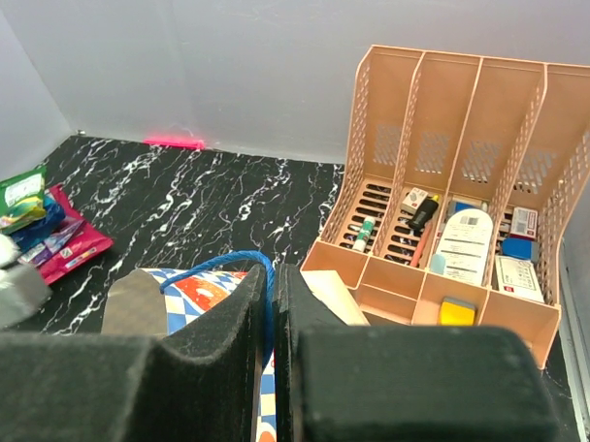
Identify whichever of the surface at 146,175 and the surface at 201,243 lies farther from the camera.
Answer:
surface at 146,175
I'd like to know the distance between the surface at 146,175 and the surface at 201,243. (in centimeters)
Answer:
26.6
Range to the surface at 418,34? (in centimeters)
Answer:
63.8
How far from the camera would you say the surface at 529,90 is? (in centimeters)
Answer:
53.6
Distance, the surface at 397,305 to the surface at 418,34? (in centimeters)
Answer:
44.8
